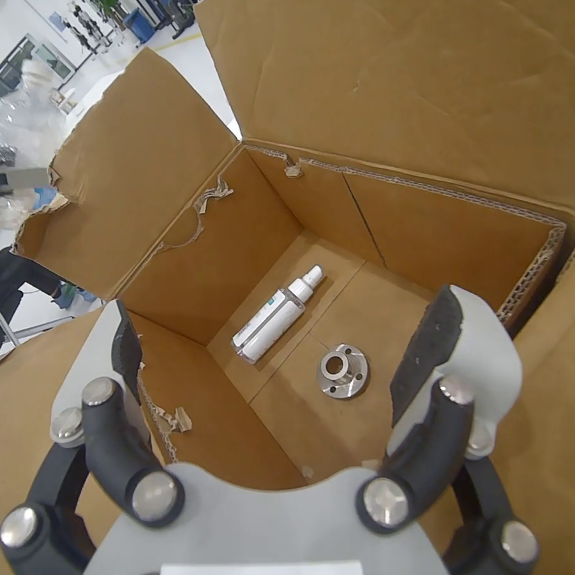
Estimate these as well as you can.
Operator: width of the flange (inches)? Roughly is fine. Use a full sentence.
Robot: The true width of the flange is 2 inches.
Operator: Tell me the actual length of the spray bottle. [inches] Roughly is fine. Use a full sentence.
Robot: Measured along its longest side, the spray bottle is about 5 inches.
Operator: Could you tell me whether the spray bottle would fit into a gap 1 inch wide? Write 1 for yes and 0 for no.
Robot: 0
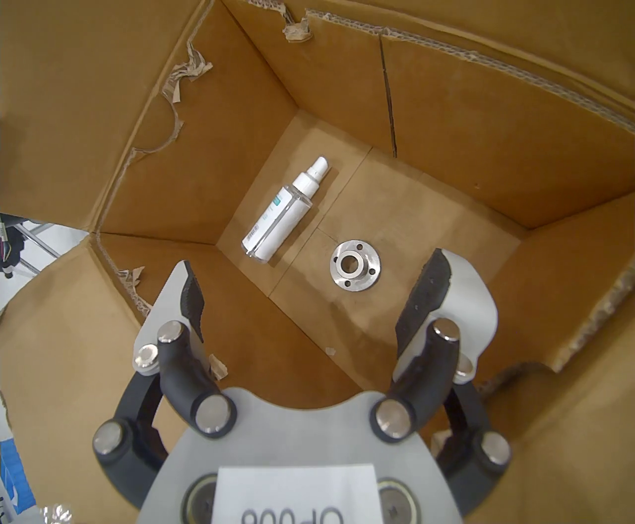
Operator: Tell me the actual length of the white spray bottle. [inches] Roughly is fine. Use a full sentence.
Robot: Measured along its longest side, the white spray bottle is about 5 inches.
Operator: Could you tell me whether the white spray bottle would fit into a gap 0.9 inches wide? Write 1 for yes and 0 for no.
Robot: 0
